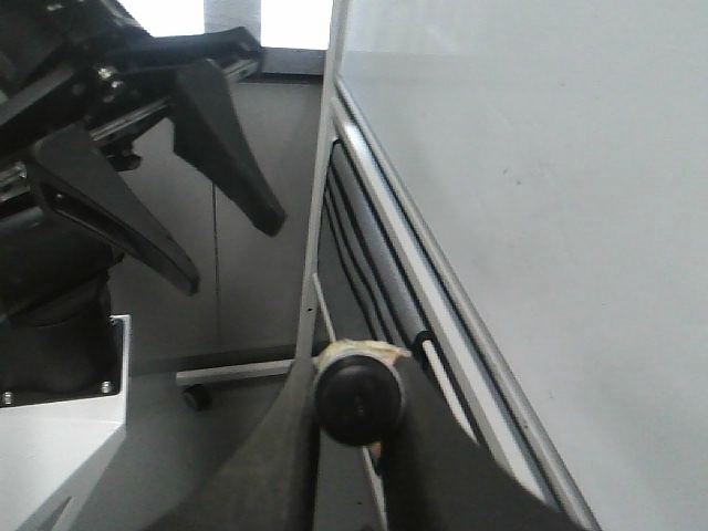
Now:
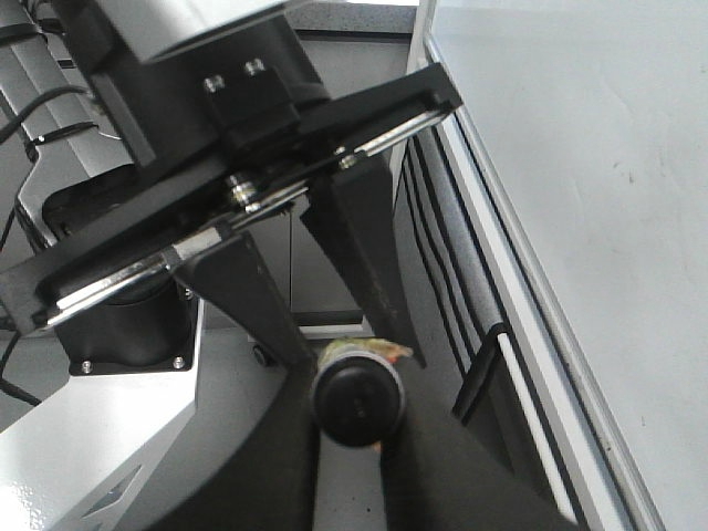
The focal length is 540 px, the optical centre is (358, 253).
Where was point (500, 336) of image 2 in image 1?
[425, 343]
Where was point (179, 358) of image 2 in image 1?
[107, 383]
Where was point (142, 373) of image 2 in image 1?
[69, 402]
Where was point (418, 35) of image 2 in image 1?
[329, 76]
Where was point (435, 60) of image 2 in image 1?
[346, 98]
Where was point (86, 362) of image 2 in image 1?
[7, 392]
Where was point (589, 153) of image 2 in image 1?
[484, 164]
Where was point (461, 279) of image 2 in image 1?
[385, 295]
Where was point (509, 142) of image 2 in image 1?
[418, 163]
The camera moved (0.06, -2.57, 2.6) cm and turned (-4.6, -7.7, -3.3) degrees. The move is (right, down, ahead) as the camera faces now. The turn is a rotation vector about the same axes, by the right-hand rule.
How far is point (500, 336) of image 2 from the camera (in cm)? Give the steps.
In image 1: (425, 343)
Lens distortion: small
Without the rotation = (425, 343) rotated by (4.6, 7.7, 3.3) degrees = (495, 306)
Shift in y = 306 - 336 = -30 px
Pixels from centre = 306 - 253 = 53 px
Depth = (focal length × move down - pixels from centre × move ahead) / shift = (540 × (-2.57) - 53 × 2.6) / (-30) = (-1387.8 - 137.8) / (-30) = -1525.6 / (-30) = 50.9 cm
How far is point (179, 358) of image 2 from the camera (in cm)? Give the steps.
In image 1: (107, 383)
Lens distortion: small
Without the rotation = (107, 383) rotated by (4.6, 7.7, 3.3) degrees = (188, 321)
Shift in y = 321 - 358 = -37 px
Pixels from centre = 321 - 253 = 68 px
Depth = (focal length × move down - pixels from centre × move ahead) / shift = (540 × (-2.57) - 68 × 2.6) / (-37) = (-1387.8 - 176.8) / (-37) = -1564.6 / (-37) = 42.3 cm
